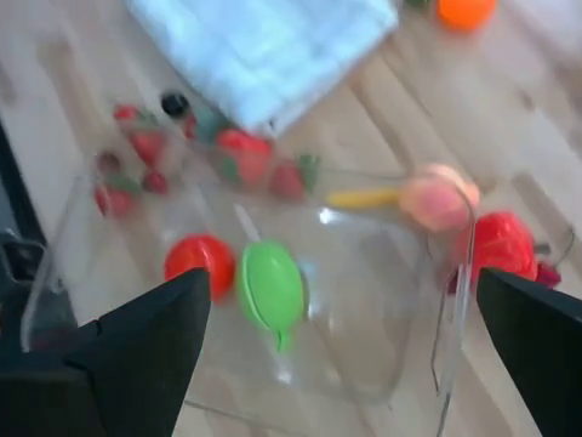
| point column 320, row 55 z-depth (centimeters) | 34.6 |
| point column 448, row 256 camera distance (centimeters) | 32.0 |
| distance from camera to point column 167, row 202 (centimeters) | 37.4 |
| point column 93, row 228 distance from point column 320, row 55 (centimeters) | 26.2 |
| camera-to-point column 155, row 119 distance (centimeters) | 39.6 |
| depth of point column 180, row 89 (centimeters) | 39.9 |
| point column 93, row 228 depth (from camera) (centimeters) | 38.0 |
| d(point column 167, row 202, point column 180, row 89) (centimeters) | 11.6 |
